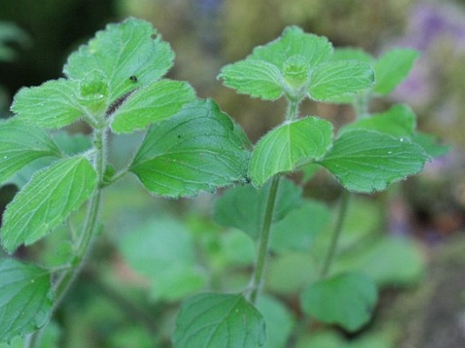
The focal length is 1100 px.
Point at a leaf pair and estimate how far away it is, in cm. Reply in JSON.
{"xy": [296, 70], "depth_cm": 30.8}
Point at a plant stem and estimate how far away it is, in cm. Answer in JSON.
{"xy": [72, 268], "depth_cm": 33.4}
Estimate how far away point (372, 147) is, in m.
0.314
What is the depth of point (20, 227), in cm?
29.3
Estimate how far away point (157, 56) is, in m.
0.317
